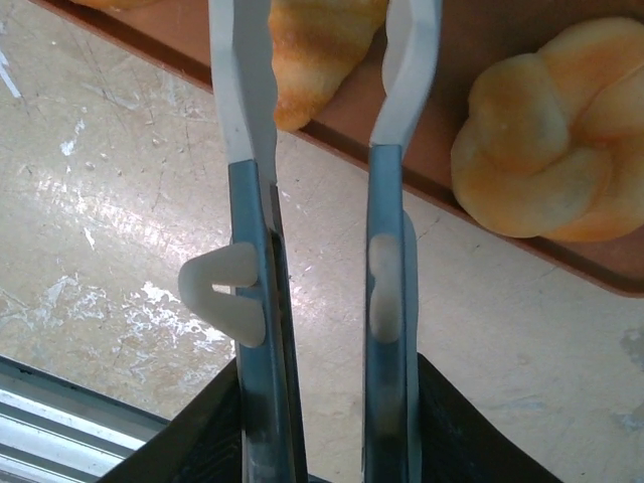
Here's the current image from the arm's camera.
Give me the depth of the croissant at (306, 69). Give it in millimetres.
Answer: Somewhere near 166 mm.
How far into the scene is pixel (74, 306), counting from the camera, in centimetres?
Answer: Approximately 20.8 cm.
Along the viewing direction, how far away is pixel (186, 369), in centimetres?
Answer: 22.0 cm from the camera.
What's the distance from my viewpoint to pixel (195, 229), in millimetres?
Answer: I'd estimate 196 mm.
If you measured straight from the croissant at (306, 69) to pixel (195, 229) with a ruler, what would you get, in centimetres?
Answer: My estimate is 9.2 cm.
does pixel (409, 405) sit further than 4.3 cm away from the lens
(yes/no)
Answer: yes
